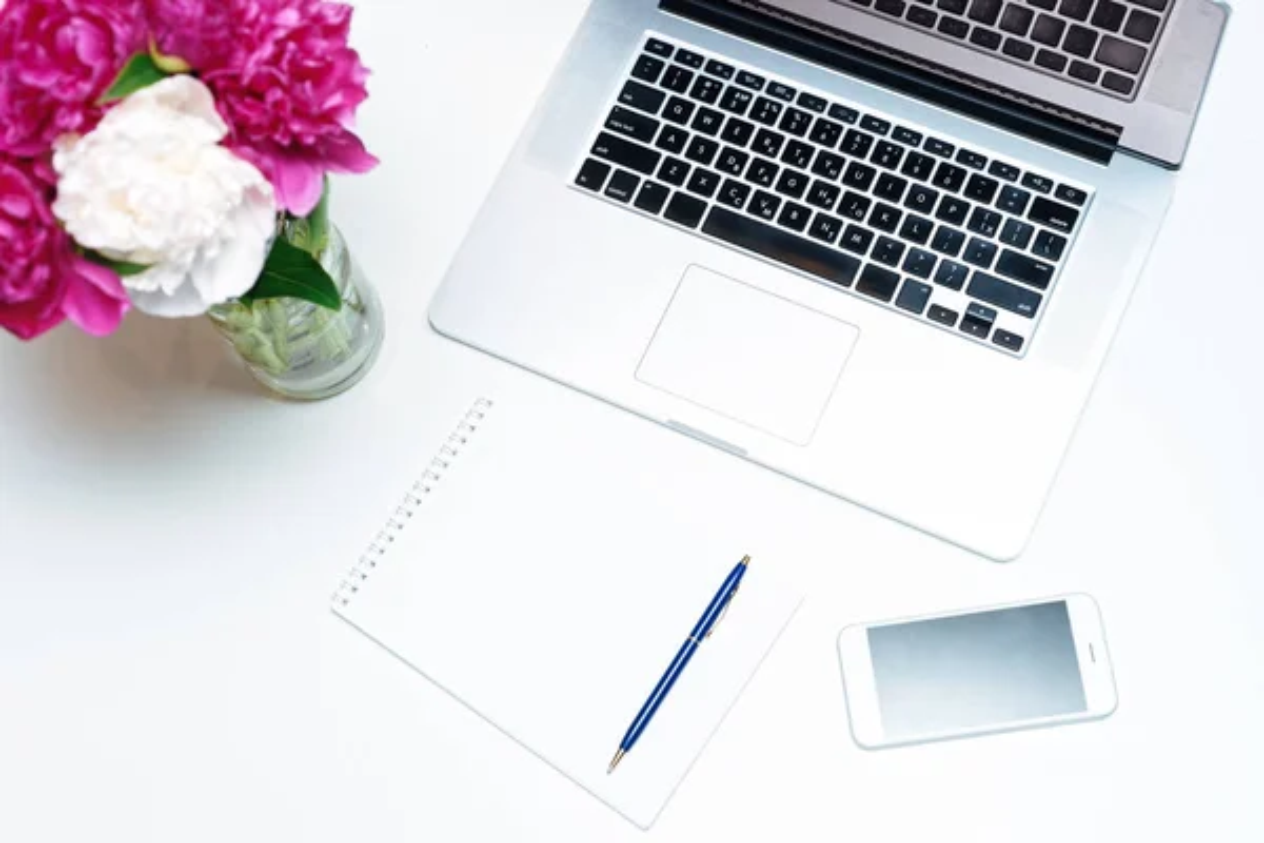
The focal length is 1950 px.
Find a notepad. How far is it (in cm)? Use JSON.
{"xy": [569, 591], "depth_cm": 103.2}
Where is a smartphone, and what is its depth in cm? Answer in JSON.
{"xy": [976, 671], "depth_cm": 101.4}
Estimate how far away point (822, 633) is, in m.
1.024
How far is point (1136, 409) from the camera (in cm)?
103.9
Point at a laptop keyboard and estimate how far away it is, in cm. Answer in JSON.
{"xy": [837, 194], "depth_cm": 105.4}
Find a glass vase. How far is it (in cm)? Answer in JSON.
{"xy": [308, 327], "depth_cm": 100.6}
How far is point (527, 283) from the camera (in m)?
1.070
